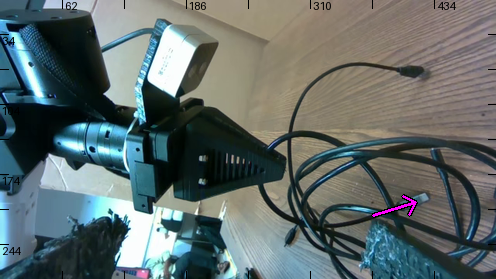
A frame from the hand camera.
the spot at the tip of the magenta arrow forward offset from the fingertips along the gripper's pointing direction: 15.6 centimetres
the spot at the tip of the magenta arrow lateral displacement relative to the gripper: right by 19.0 centimetres
